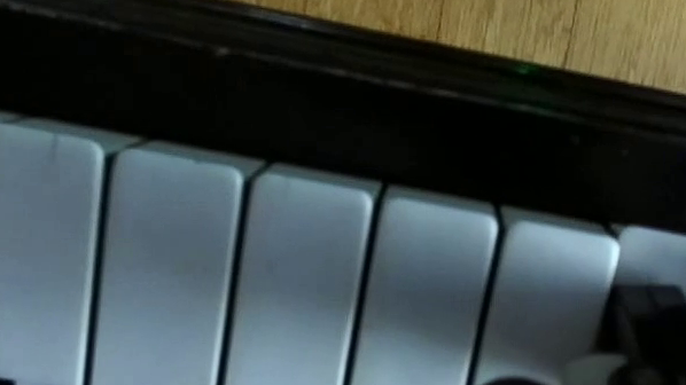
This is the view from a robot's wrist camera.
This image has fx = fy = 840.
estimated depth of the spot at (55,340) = 0.167 metres
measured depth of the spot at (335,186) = 0.156 metres
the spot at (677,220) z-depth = 0.167 metres
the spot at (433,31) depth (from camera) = 0.901 metres
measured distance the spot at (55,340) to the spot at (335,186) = 0.060 metres
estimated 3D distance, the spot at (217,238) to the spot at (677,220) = 0.092 metres
